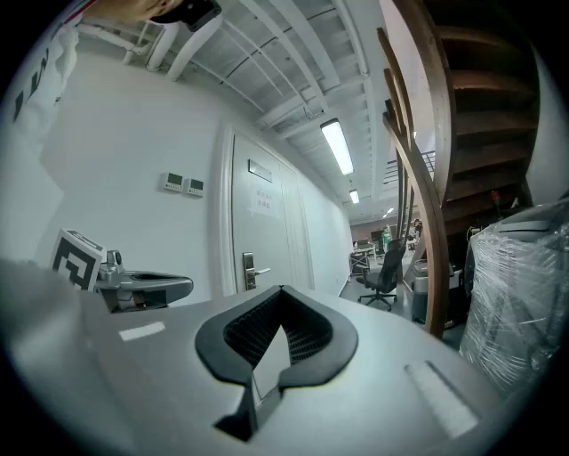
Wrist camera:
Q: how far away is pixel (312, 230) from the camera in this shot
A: The depth of pixel (312, 230) is 5.6 ft.
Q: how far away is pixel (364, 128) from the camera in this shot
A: The depth of pixel (364, 128) is 4.7 ft.
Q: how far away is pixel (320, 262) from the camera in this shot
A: The depth of pixel (320, 262) is 5.7 ft.
